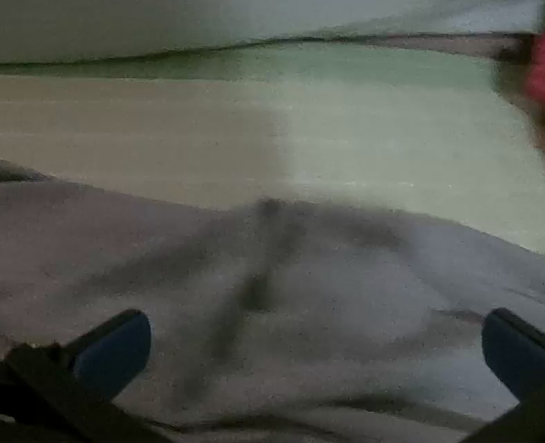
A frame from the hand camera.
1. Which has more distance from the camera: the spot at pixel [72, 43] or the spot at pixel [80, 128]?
the spot at pixel [72, 43]
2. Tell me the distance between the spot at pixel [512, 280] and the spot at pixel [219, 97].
247 millimeters
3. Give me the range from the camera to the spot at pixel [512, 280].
271 millimeters
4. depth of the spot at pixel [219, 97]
385 millimeters
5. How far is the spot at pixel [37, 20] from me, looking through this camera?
380 millimeters
